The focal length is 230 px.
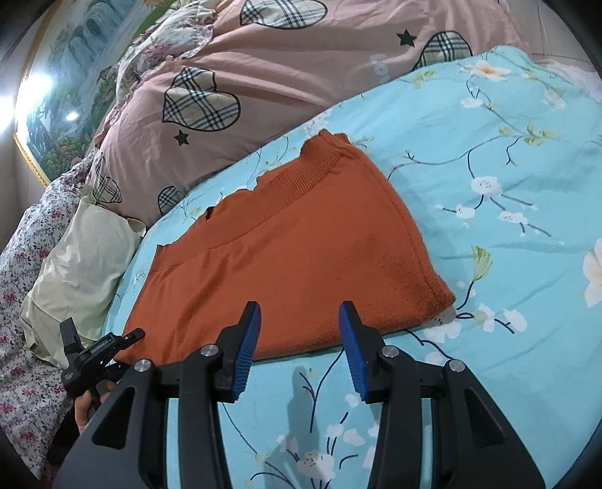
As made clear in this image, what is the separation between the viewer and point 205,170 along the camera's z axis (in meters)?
0.541

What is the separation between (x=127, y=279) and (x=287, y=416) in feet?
2.247

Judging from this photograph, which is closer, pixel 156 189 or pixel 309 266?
pixel 309 266

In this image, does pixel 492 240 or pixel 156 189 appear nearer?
pixel 492 240

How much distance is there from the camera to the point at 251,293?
0.776 ft

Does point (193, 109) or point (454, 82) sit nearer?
point (454, 82)

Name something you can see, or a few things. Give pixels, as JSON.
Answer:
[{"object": "cream pillow", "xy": [78, 263]}, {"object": "framed painting", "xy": [67, 75]}, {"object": "sheet", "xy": [507, 158]}]

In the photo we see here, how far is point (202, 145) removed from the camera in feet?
1.596

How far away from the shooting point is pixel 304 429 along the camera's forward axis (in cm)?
11.2

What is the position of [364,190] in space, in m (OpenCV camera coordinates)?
(0.065, -0.057, 0.219)

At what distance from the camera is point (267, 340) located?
17.6 cm

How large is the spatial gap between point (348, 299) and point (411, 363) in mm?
93

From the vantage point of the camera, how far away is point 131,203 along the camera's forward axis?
24.41 inches

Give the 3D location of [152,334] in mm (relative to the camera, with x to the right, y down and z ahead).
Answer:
(-227, 133, 288)

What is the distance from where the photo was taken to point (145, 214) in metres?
0.661

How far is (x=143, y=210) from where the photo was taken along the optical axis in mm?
647

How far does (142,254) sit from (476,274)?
0.757m

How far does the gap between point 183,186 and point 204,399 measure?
2.117ft
